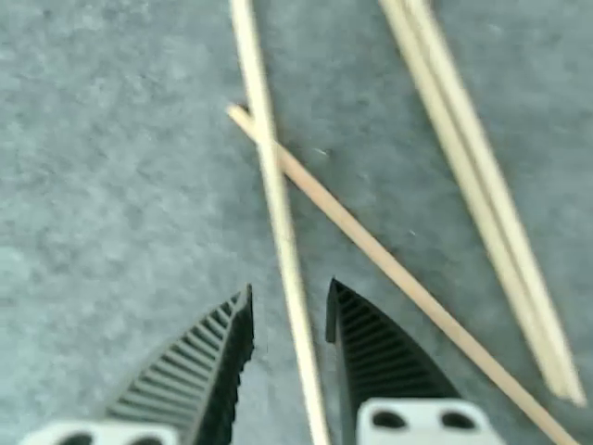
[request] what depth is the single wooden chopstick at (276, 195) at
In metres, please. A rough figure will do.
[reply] 0.14
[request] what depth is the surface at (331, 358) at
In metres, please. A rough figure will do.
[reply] 0.15
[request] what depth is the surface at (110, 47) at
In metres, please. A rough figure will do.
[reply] 0.13
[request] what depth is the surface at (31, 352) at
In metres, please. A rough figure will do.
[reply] 0.15
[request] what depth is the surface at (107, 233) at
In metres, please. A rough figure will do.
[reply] 0.14
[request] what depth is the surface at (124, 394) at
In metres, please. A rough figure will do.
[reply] 0.08
